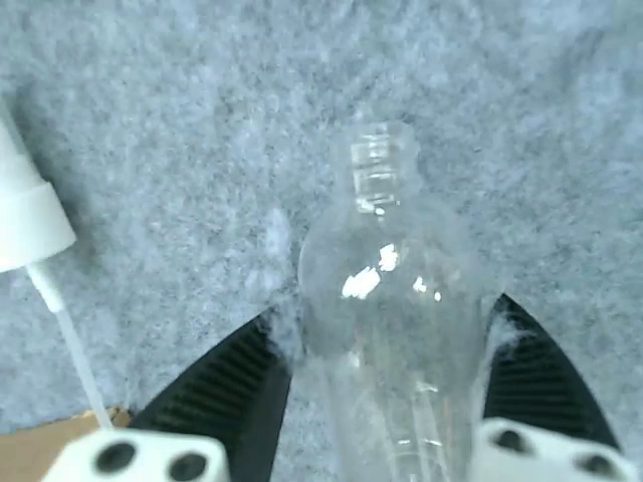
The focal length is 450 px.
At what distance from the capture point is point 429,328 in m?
0.114

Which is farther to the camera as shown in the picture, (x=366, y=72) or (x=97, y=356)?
(x=97, y=356)

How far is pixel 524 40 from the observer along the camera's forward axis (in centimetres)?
10.0

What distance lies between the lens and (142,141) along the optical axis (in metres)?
0.114

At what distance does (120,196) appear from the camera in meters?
0.121

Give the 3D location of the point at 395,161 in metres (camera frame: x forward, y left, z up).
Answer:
(0.108, -0.018, 0.019)

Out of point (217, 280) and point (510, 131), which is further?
point (217, 280)

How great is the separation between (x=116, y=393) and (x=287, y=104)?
11.3 cm

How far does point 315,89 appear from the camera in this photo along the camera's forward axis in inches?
4.20

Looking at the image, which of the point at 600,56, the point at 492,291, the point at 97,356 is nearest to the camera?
the point at 600,56

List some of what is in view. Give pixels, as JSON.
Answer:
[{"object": "uncapped bottle", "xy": [387, 262]}]

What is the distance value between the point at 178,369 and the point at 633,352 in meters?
0.139

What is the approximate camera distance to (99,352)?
14.6cm

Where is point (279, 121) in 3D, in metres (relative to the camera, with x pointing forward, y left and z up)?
(0.110, 0.010, 0.029)

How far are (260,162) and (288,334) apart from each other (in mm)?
44

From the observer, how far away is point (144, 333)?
0.142 m

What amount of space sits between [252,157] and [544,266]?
0.083 m

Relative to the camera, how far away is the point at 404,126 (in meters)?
0.109
